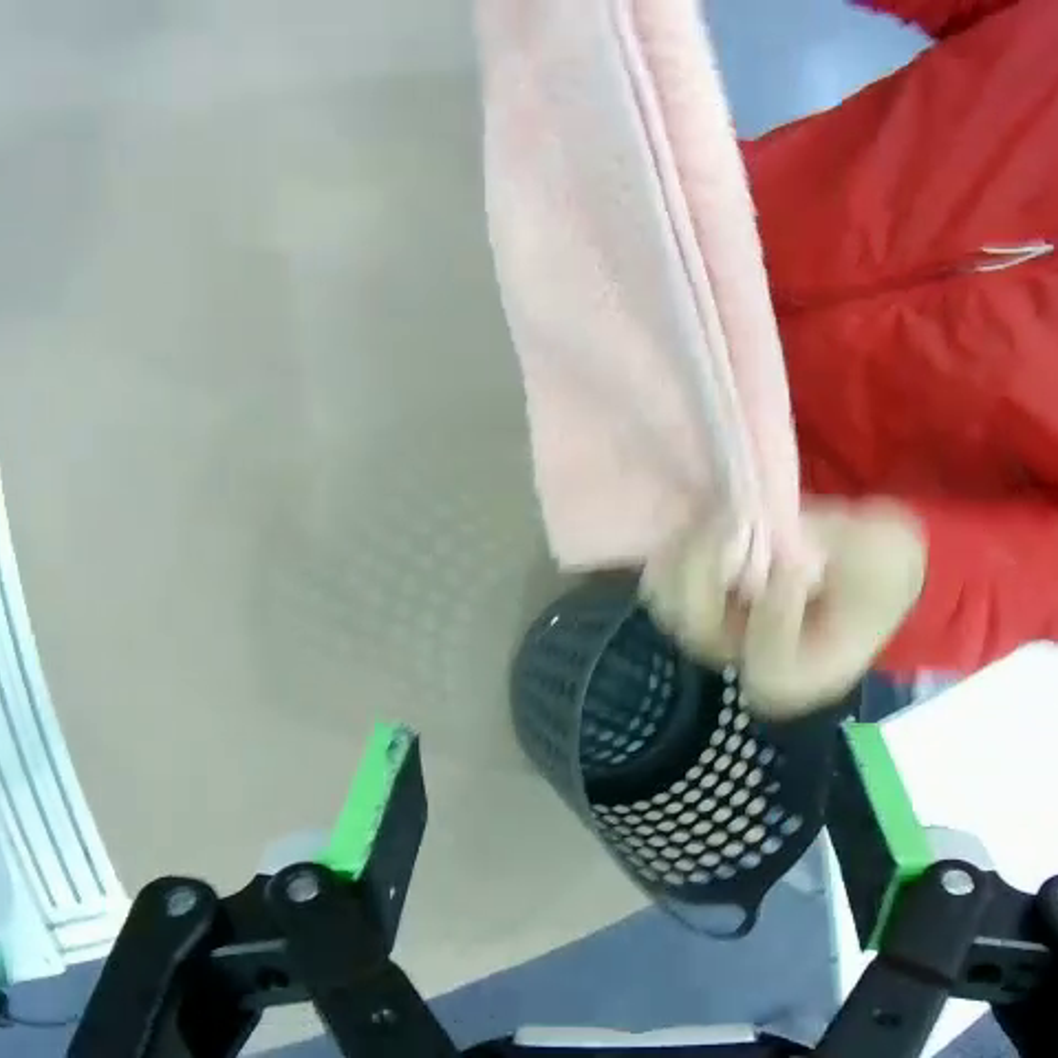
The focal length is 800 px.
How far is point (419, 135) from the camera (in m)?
0.61
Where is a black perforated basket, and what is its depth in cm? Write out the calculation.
Pixel: (706, 794)
Edge pixels: (516, 659), (808, 845)
Size in the image = sqrt((808 - 516)**2 + (845 - 659)**2) = 346 px
Actual size ~ 27.2 cm
Depth = focal length * actual size / size in the image = 800 * 27.2 / 346 = 62.9 cm
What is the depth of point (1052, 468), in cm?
47.6
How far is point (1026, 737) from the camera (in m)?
1.00
